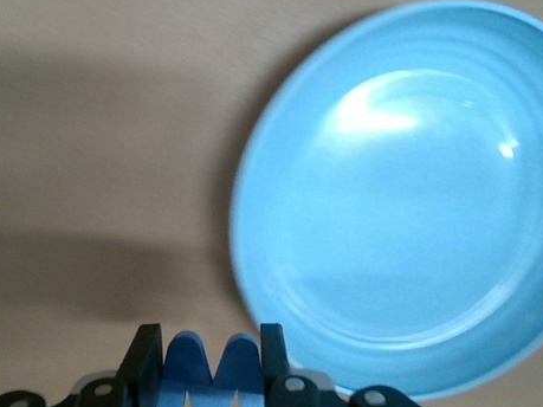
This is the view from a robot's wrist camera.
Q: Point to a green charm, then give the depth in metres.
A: Not in this picture.
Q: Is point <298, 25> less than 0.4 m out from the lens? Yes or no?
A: Yes.
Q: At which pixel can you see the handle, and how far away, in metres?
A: No handle in view.
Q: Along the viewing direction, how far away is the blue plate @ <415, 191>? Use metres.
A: 0.231 m.
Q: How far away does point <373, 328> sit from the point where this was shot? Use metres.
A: 0.245 m.
